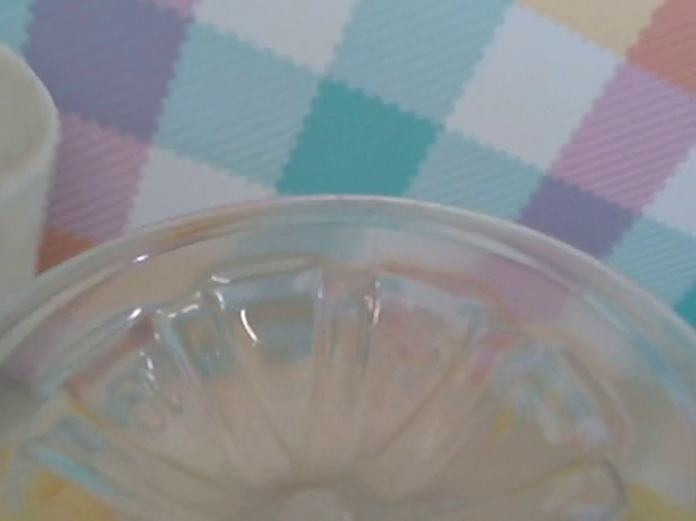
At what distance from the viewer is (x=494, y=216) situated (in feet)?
1.530

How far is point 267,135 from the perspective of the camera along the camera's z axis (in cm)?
41.9

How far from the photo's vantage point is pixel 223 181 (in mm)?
433

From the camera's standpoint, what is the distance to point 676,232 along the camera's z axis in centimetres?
49.2

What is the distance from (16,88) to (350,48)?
193 millimetres

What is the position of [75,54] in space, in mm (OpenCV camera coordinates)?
(-167, -126, 379)

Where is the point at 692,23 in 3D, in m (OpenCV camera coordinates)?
(0.220, -0.151, 0.405)

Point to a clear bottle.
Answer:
(309, 501)

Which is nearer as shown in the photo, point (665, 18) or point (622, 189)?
point (665, 18)

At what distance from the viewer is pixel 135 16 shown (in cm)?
37.1

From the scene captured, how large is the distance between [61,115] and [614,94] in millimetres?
366

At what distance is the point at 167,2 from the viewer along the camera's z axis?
36.9cm

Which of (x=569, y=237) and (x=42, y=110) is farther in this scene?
(x=569, y=237)

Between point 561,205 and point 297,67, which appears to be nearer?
point 297,67

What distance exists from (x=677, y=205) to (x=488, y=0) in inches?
8.72

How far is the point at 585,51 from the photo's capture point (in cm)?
40.9

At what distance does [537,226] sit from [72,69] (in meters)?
0.341

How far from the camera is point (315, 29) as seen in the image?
38.6 centimetres
